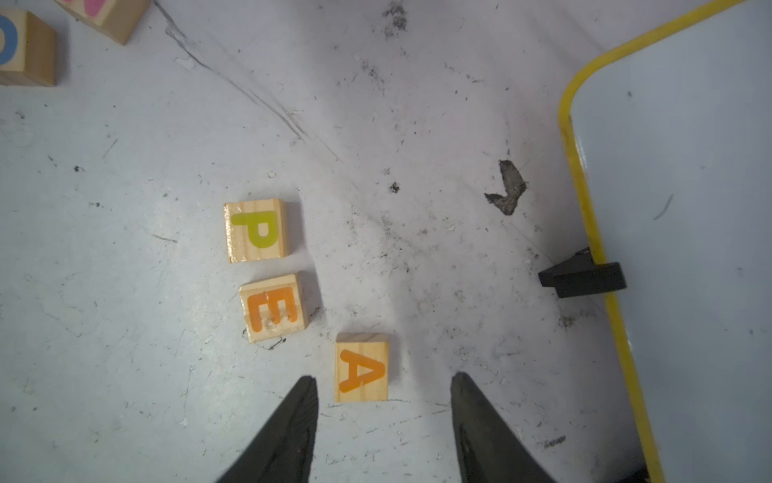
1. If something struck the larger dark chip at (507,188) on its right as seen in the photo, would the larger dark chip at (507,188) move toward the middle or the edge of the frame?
the middle
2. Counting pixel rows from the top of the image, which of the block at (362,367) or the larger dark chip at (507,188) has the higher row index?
the block
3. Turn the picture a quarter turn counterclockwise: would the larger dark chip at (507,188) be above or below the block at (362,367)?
above
